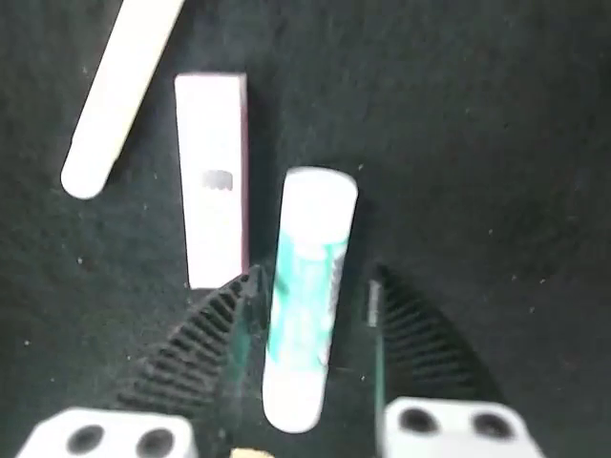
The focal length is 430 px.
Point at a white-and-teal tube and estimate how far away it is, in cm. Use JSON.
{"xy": [305, 287], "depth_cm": 12.8}
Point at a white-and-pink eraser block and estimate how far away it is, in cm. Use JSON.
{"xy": [212, 176], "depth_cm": 11.9}
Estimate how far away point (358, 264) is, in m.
0.145
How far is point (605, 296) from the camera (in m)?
0.148
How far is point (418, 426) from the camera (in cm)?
7.9
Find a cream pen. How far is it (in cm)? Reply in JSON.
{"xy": [119, 95], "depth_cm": 12.0}
